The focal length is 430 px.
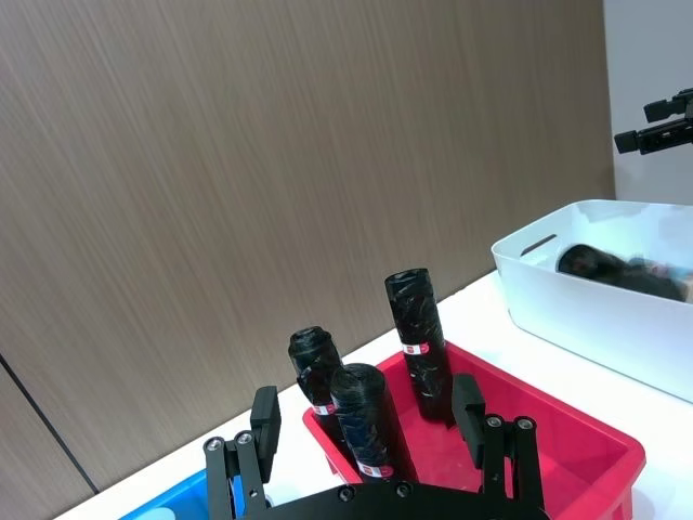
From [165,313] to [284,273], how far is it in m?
0.154

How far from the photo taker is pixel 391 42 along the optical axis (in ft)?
1.895

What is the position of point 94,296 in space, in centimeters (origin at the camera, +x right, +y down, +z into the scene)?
(-28.3, 4.8, 47.3)

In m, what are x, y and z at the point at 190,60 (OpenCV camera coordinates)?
(-0.176, -0.216, 0.472)

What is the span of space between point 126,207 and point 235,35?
0.233m

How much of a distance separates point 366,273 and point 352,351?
4.77 inches

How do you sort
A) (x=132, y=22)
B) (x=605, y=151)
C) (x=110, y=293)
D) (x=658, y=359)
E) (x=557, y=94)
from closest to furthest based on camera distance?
(x=658, y=359) → (x=132, y=22) → (x=110, y=293) → (x=557, y=94) → (x=605, y=151)

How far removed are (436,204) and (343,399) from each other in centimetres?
43.7

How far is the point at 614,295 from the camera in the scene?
412 millimetres

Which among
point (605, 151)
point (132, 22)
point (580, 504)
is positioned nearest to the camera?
point (580, 504)

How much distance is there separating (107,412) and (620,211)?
0.701m

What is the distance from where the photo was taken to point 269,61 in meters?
0.511

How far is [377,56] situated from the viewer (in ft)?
1.878

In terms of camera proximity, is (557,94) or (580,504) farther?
(557,94)

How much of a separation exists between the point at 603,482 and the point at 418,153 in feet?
1.530

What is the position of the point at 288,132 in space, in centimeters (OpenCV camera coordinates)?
(-7.5, -15.3, 53.8)

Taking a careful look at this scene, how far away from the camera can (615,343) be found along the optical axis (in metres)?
0.441

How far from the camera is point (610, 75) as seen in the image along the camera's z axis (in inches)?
30.22

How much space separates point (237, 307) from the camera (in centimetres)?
55.0

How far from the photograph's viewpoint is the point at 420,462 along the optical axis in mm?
421

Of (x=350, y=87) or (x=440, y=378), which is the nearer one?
(x=440, y=378)

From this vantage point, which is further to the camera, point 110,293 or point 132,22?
point 110,293

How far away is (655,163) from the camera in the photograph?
2.494 feet
